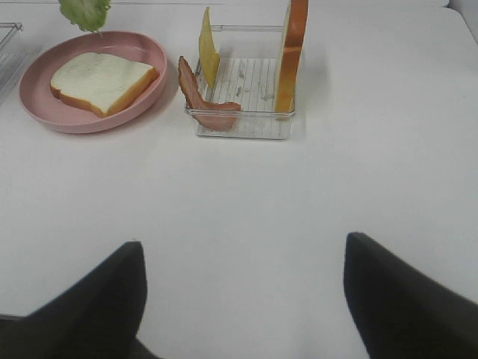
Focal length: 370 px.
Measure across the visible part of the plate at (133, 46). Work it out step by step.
Physical size ≈ 19.9 cm
Edge pixels: (21, 100), (167, 64)
Size in pixels = √((167 − 21)² + (100 − 64)²) = 150 px
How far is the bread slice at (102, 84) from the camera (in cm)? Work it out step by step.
Physical size ≈ 13.0 cm
Edge pixels: (55, 72), (139, 94)
Size in pixels = √((139 − 55)² + (94 − 72)²) = 87 px
Distance = focal length × physical size ÷ size in pixels = 370 × 13.0 ÷ 87 = 55.3 cm
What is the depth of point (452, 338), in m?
0.07
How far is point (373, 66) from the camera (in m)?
0.56
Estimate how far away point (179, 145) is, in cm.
47.3
